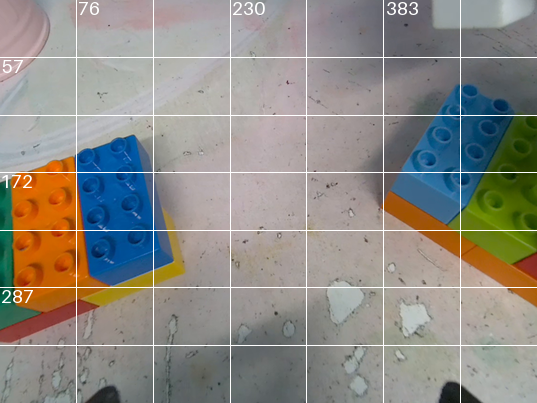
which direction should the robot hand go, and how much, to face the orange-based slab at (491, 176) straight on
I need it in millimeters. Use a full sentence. To line the gripper up with the orange-based slab at (491, 176), it should move 95 mm to the right and 34 mm up.
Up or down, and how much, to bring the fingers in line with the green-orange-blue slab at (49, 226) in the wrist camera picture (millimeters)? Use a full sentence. Seen from the wrist camera, the green-orange-blue slab at (49, 226) sits off the gripper axis vertically, at 12 mm up.
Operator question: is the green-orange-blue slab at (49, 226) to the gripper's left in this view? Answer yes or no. Yes
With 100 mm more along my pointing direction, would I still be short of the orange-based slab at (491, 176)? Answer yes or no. No
